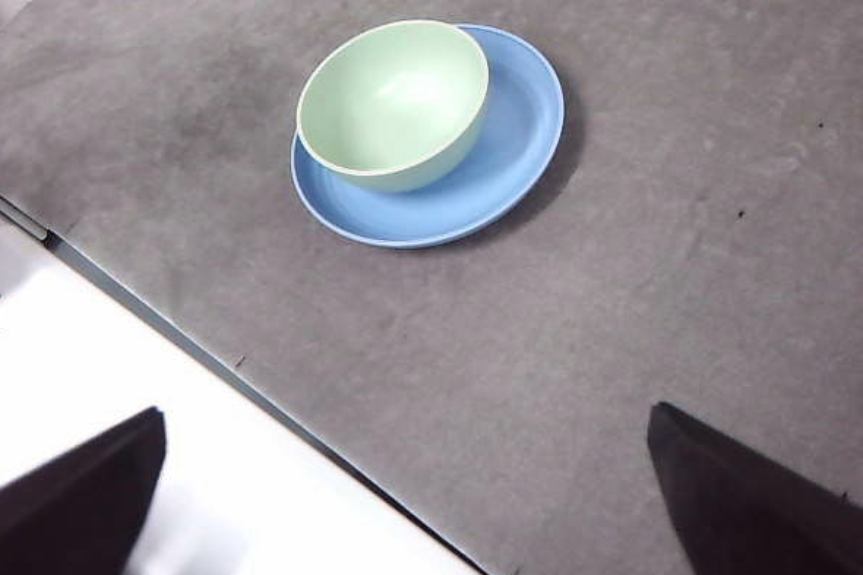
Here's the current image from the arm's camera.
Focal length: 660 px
Input: Is the blue plate seen at column 514, row 138 inside 0.2 meters of the manipulator's finger tips? (yes/no)
Output: no
Input: Is the green bowl seen at column 392, row 103 at a distance of less than 0.2 meters from the tips of the gripper fingers? (yes/no)
Output: no
